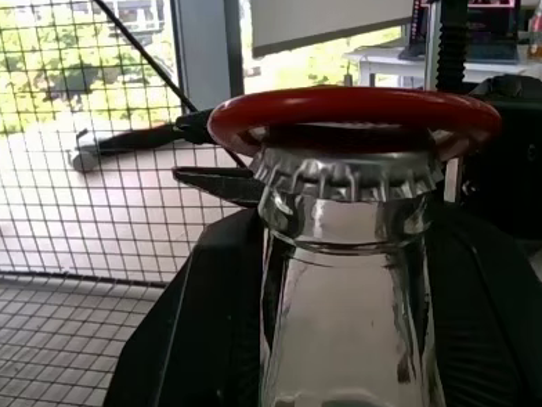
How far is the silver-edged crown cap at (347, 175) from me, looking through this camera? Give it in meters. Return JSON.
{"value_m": 0.073}
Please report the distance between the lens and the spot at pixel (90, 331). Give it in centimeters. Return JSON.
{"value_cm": 32.2}
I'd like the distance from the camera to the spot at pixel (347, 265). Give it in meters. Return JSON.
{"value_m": 0.078}
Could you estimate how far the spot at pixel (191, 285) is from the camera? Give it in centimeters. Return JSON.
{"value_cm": 7.9}
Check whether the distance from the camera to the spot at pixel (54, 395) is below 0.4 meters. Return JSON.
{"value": true}
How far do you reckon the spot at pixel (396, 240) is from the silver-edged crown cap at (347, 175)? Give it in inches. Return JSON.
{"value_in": 0.5}
